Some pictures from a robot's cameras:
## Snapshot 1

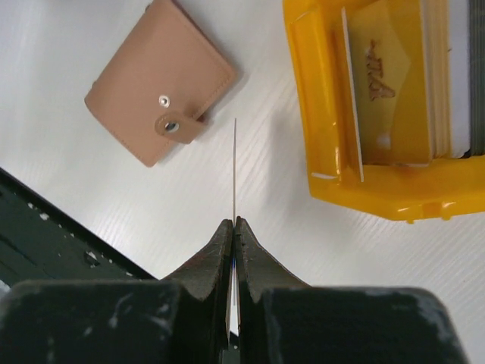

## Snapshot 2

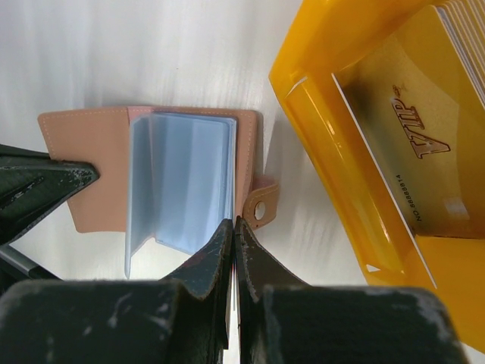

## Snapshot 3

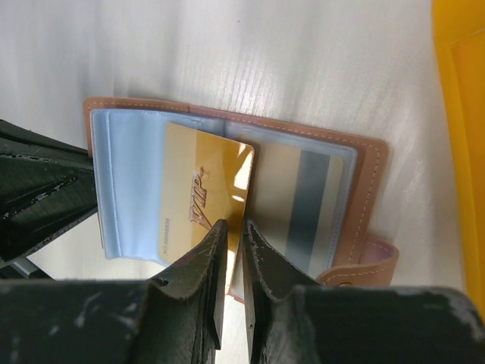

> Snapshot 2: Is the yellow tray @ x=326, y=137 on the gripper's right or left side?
right
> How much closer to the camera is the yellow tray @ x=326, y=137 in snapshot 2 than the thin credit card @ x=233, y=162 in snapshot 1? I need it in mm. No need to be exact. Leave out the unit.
106
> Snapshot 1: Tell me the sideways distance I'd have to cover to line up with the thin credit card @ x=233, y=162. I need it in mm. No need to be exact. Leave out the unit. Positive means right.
-3
